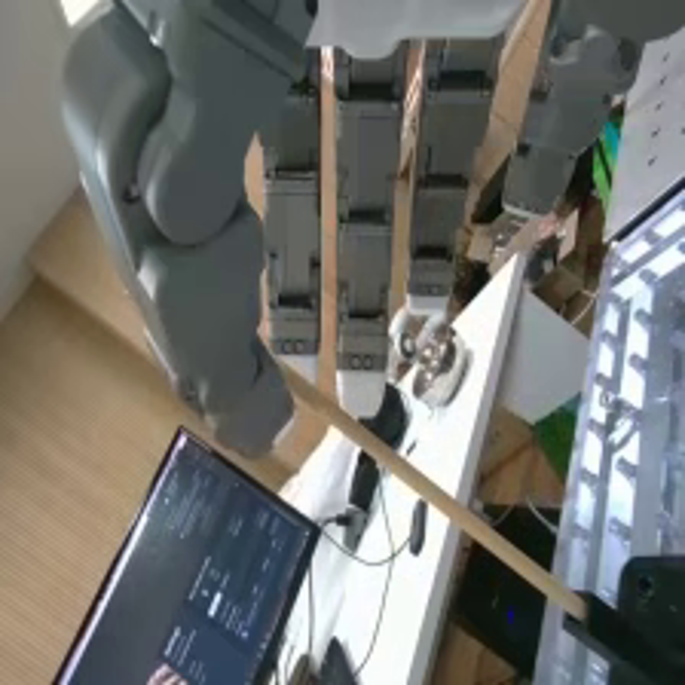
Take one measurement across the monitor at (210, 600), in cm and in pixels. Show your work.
Actual span: about 32.8 cm
Endpoints: (116, 554), (278, 634)
Span in the image = sqrt((278 - 116)^2 + (634 - 554)^2) = 181 px
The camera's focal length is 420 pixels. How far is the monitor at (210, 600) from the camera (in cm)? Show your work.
Distance = focal length * actual span / span in the image = 420 * 32.8 / 181 = 76.1 cm
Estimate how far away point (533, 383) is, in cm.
65.8
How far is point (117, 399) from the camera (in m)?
2.552
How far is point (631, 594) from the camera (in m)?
0.174
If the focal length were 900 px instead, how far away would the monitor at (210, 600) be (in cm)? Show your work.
Distance = focal length * actual span / span in the image = 900 * 32.8 / 181 = 163.1 cm
